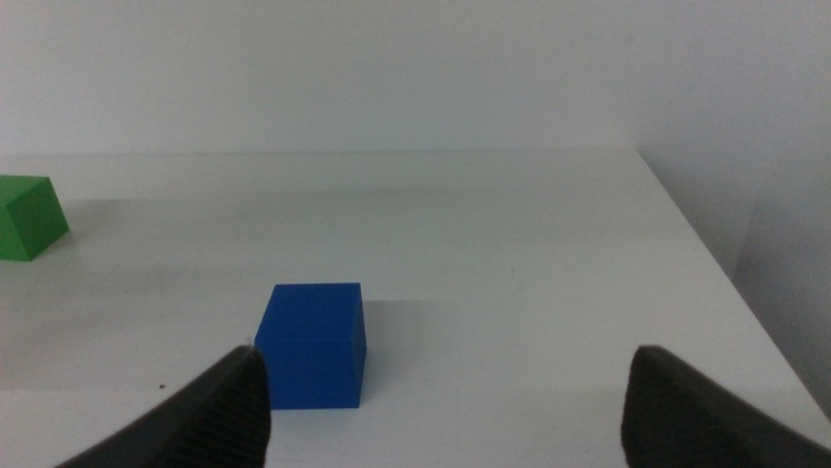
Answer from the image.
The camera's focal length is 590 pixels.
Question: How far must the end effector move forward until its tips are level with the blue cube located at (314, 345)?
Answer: 0.152 m

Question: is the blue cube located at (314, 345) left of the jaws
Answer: yes

